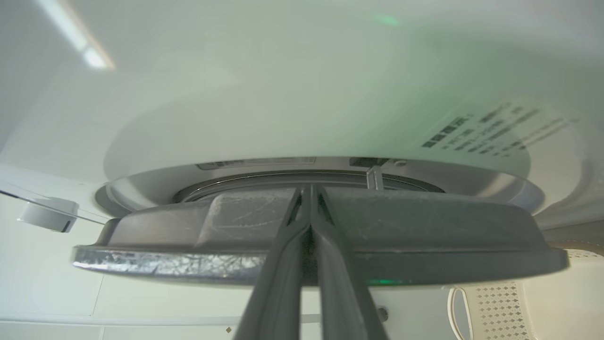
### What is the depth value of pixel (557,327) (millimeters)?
The camera is 355 mm from pixel (557,327).

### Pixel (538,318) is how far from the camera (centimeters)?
38.4 cm.

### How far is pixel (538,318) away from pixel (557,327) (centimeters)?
~3.0 cm

